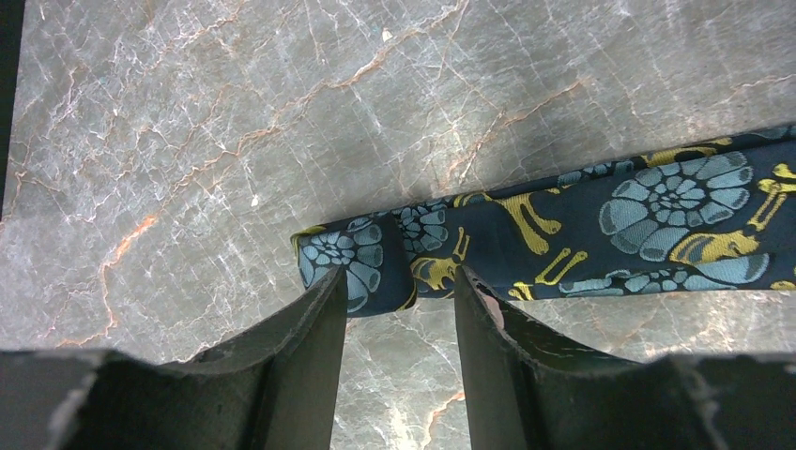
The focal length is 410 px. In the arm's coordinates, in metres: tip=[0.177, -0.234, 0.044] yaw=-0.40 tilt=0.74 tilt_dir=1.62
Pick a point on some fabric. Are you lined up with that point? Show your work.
Fabric: at (667, 220)
Where the gripper would land if lowered vertically: (399, 276)
Gap right in the image ≈ 0.085 m
Gap up in the image ≈ 0.026 m
Image right, in the arm's axes = (cos(yaw), sin(yaw)) = (cos(-0.40), sin(-0.40)) = (0.921, -0.389)
Image up, in the arm's axes = (-sin(yaw), cos(yaw)) = (0.389, 0.921)
Move = gap right × image right + gap up × image up = 0.085 × (0.921, -0.389) + 0.026 × (0.389, 0.921) = (0.088, -0.009) m
Target = tip + move = (0.177, -0.234) + (0.088, -0.009) = (0.265, -0.243) m
Distance to move = √(0.088² + (-0.009)²) = 0.088 m
Lined up (within 0.02 m)? 0.088 ≥ 0.02, so no
